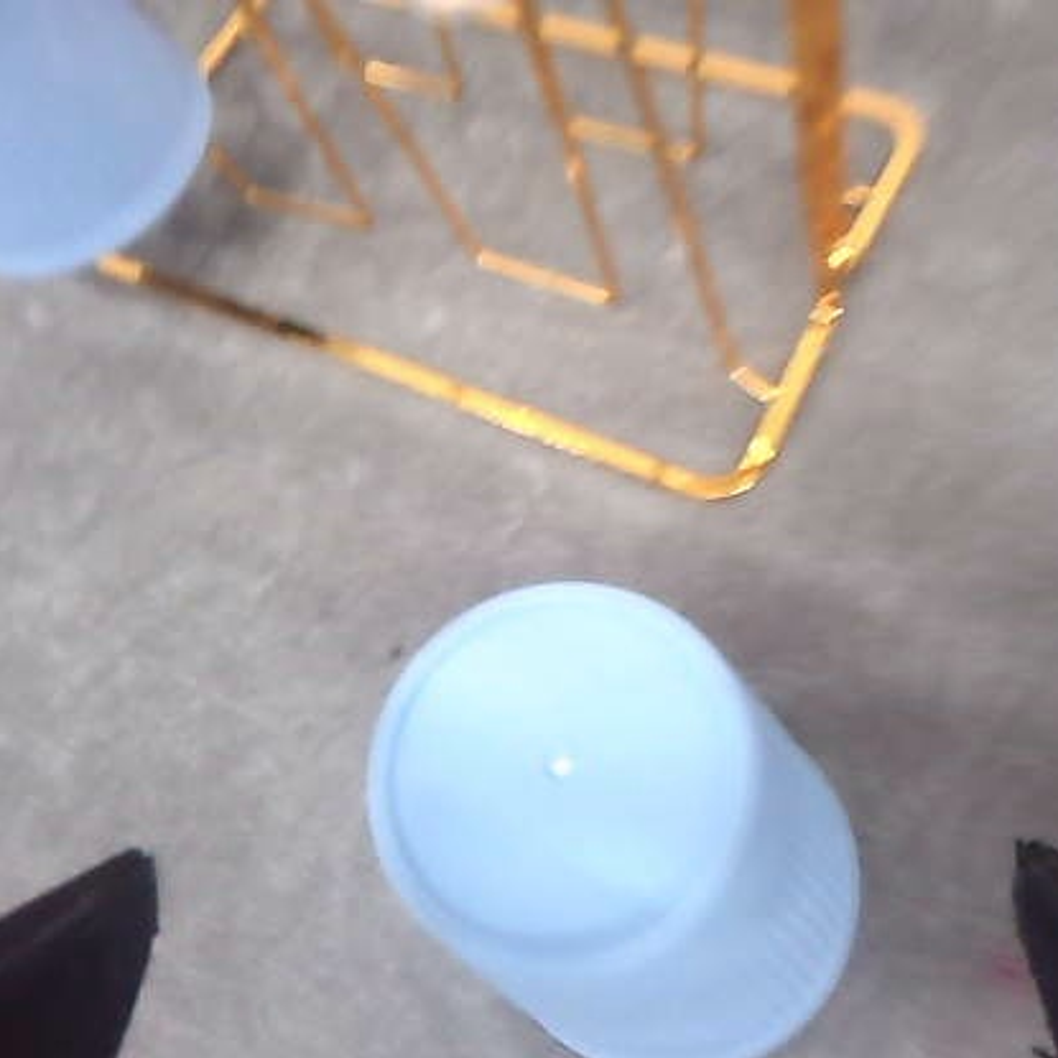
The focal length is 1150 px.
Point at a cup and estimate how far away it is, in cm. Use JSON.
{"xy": [600, 822], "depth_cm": 15.9}
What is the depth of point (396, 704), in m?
0.170
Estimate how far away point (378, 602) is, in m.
0.298
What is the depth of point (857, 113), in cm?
32.3
